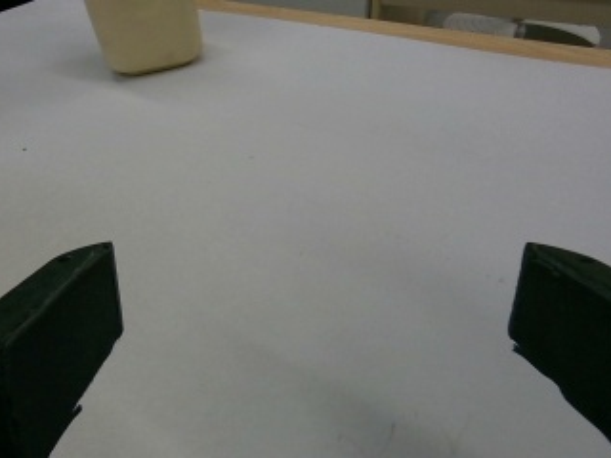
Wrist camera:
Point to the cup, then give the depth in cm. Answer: (144, 35), 31 cm
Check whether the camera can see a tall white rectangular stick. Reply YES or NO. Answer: NO.
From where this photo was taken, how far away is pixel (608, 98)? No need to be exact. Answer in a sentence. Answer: By my estimate, pixel (608, 98) is 29 cm from the camera.
